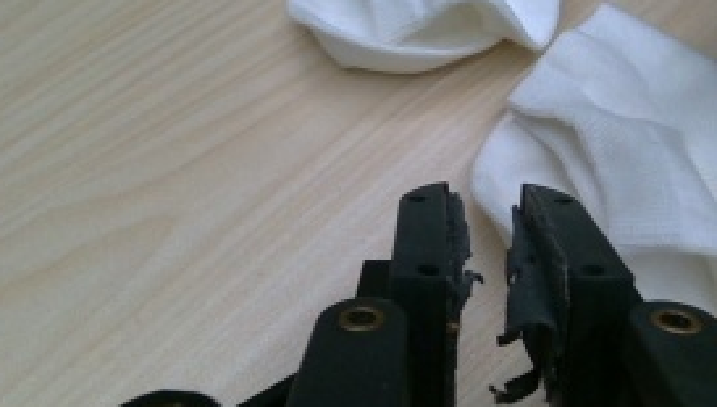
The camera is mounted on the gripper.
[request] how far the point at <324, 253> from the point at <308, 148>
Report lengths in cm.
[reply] About 3.7 centimeters apart.
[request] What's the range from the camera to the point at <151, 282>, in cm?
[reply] About 16.1 centimeters from the camera.
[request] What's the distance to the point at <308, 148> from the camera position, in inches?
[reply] Its depth is about 7.0 inches.
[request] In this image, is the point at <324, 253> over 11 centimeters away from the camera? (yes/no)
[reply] Yes
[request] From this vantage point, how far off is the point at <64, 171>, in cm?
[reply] Estimated at 18.6 centimeters.
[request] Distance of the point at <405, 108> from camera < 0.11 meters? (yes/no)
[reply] No
